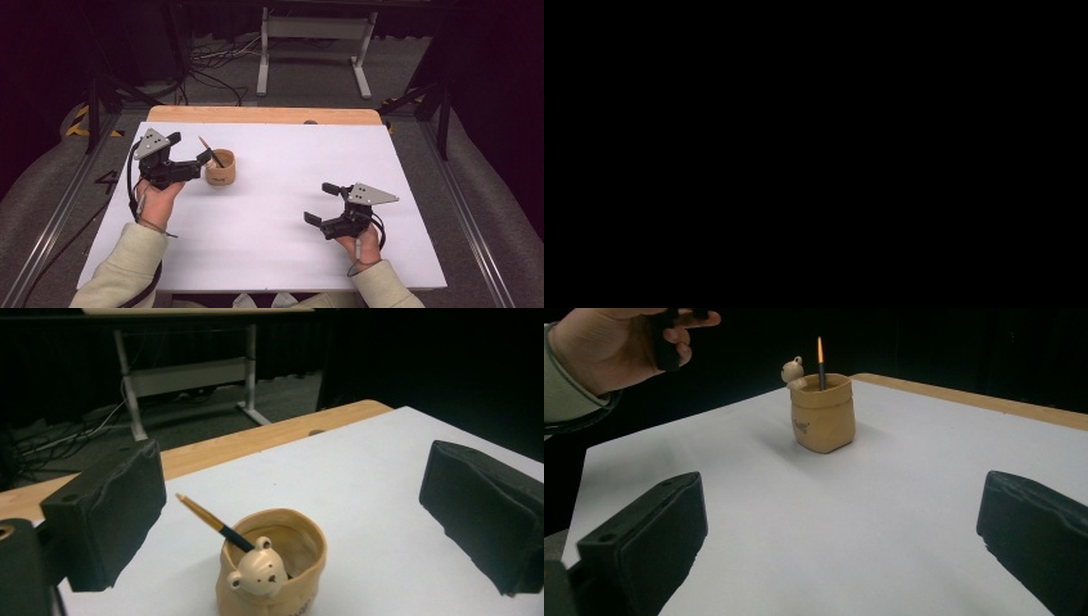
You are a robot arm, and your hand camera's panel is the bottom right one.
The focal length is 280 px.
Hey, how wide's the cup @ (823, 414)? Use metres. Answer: 0.074
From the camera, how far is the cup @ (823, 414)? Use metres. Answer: 0.314
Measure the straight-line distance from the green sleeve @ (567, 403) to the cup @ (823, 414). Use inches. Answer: 10.3
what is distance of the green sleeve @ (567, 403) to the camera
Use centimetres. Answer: 28.0
